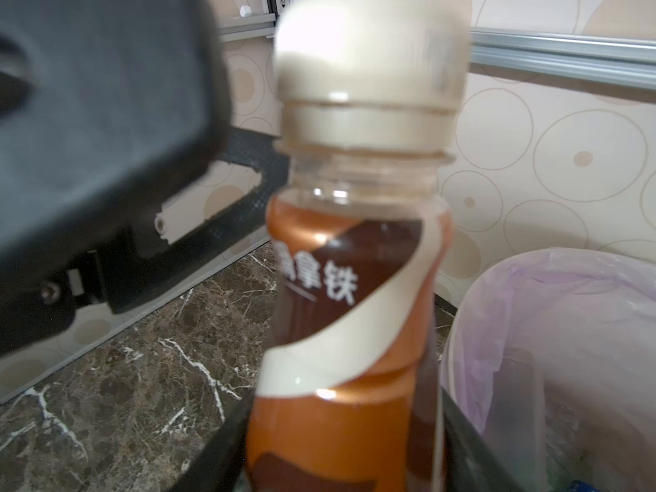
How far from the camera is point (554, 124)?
0.315m

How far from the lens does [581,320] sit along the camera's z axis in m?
0.273

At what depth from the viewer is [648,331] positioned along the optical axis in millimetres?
239

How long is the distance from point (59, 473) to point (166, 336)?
20.8 centimetres

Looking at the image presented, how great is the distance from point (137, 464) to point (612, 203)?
705 millimetres

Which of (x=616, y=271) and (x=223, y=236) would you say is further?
(x=616, y=271)

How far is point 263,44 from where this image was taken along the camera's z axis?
0.565 m

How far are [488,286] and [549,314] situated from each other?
0.133m

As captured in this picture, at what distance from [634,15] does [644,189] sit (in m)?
0.161

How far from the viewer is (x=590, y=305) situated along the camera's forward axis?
26.0cm

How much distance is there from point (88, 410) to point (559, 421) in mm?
683

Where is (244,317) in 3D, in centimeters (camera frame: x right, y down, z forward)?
(-16.7, 13.5, 58.0)

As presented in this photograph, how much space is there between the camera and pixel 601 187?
30.8cm

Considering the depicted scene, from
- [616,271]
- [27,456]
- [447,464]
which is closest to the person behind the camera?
[447,464]

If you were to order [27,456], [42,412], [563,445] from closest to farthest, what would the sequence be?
[563,445]
[27,456]
[42,412]

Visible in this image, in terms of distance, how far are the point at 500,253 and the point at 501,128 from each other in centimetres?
19.2

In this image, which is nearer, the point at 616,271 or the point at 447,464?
the point at 447,464

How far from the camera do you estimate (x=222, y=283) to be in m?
0.649

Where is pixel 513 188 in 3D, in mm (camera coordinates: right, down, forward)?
(268, -77, 386)

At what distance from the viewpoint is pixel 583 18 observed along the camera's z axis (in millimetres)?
254

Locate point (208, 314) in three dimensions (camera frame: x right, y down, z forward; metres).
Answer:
(-0.244, 0.131, 0.595)

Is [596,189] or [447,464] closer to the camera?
[447,464]

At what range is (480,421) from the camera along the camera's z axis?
15.5 centimetres
